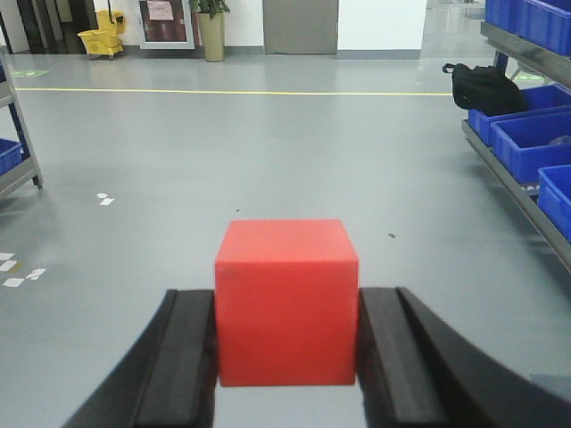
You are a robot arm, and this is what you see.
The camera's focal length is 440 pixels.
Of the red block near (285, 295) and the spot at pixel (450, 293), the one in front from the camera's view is the red block near (285, 295).
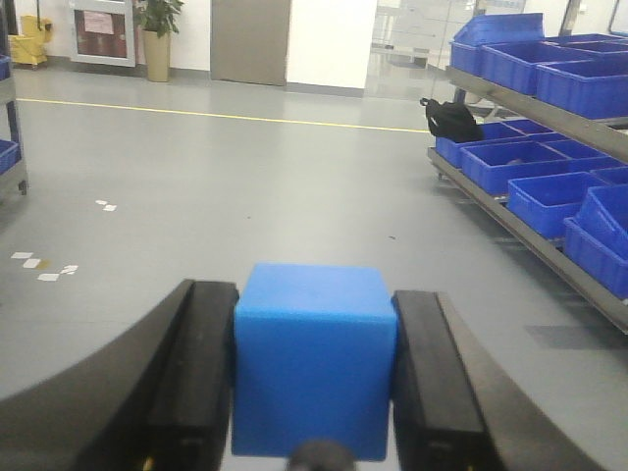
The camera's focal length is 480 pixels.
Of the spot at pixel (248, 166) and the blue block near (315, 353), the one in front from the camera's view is the blue block near (315, 353).
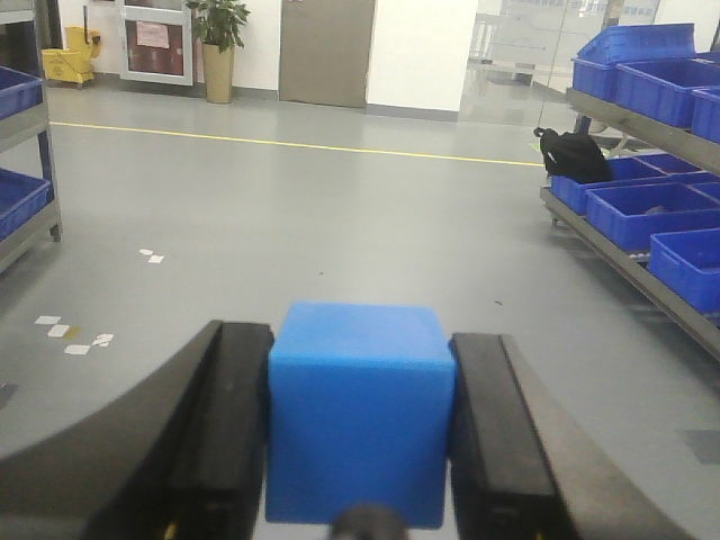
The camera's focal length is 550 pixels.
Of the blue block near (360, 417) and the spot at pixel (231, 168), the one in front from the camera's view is the blue block near (360, 417).
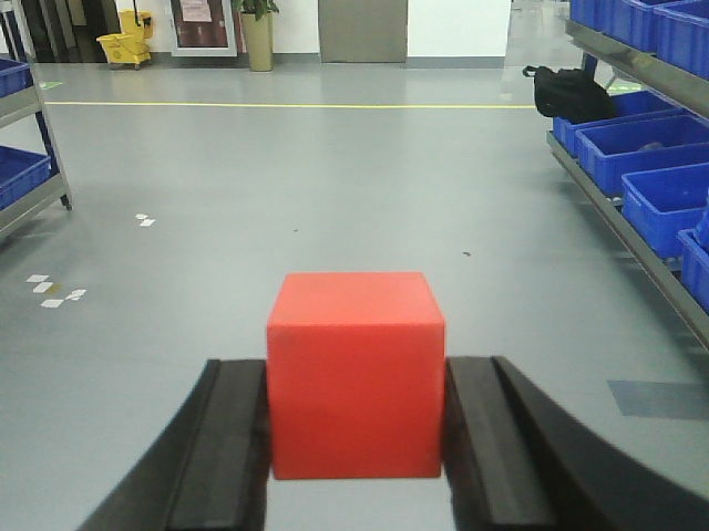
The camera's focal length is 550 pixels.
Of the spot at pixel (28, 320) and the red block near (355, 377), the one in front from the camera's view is the red block near (355, 377).
